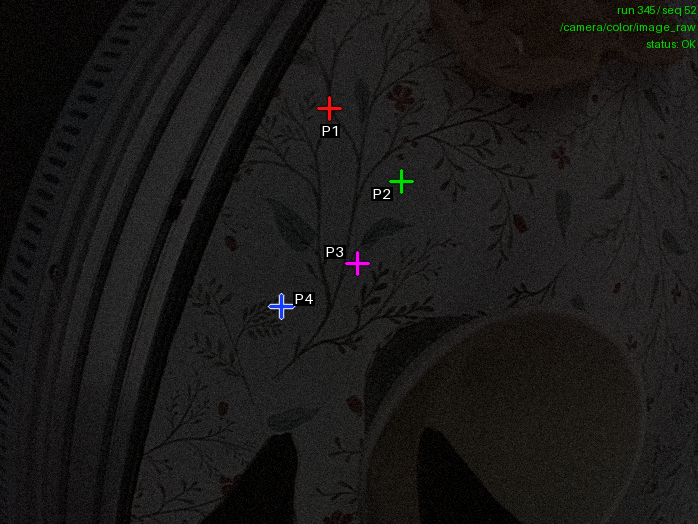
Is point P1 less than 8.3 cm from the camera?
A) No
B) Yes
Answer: A
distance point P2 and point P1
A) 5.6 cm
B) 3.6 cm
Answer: A
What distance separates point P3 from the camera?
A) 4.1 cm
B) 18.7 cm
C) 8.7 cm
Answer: B
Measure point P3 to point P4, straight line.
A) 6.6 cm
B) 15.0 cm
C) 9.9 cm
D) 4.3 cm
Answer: D
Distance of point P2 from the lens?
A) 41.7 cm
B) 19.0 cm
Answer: B
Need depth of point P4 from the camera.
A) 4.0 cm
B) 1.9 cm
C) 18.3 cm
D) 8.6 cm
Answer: C
